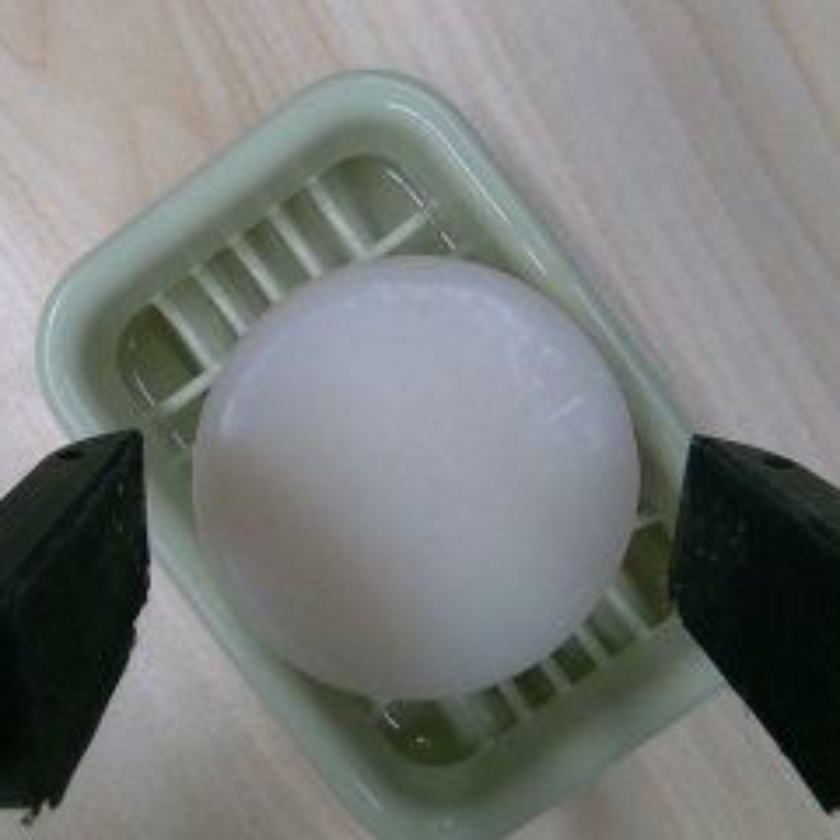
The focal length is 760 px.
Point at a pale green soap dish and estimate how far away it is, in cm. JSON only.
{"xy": [358, 180], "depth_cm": 14.7}
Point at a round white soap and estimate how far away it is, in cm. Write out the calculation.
Pixel: (414, 467)
Edges: (259, 321), (568, 631)
Apparent size = sqrt((568 - 259)**2 + (631 - 321)**2) = 438 px
Real size ~ 6.2 cm
Depth = focal length * real size / apparent size = 760 * 6.2 / 438 = 10.8 cm
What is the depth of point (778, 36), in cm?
15.1
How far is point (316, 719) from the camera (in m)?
0.13
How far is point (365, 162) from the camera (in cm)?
14.6
